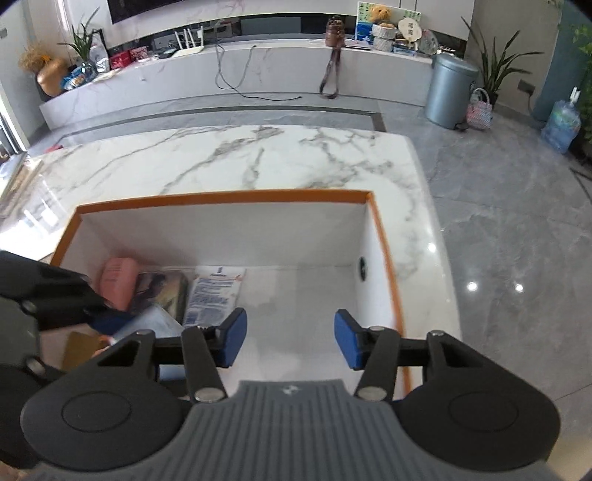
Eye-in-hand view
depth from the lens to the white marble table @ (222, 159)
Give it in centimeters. 43.5 cm
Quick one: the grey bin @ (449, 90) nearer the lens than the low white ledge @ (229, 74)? Yes
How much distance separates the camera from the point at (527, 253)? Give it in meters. 0.779 m
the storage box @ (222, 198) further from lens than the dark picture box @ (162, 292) No
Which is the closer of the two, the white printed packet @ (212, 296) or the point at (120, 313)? The point at (120, 313)
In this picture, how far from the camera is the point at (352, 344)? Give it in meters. 0.103 m
